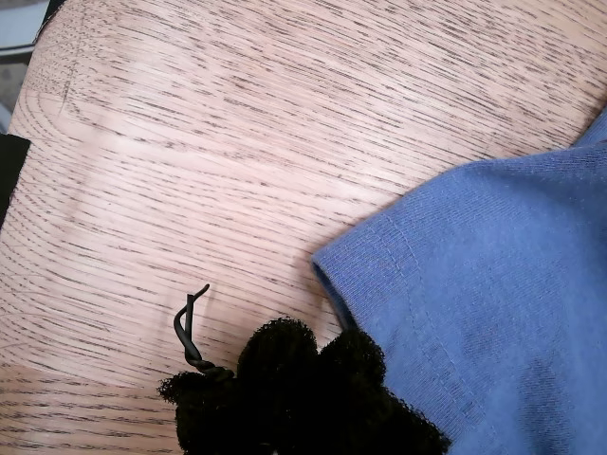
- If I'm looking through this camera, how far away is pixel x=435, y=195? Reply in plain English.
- It's 3.6 in away.
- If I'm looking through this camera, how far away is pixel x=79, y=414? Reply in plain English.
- It's 3.4 in away.
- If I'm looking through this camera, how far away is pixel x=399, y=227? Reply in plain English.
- It's 3.5 in away.
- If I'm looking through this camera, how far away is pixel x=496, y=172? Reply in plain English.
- It's 3.8 in away.
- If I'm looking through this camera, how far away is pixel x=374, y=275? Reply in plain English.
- It's 3.3 in away.
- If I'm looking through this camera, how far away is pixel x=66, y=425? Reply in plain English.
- It's 3.4 in away.
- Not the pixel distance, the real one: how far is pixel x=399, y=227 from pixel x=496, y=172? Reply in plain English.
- About 1.4 in.
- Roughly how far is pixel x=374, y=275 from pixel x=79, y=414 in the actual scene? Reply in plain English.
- 3.4 in
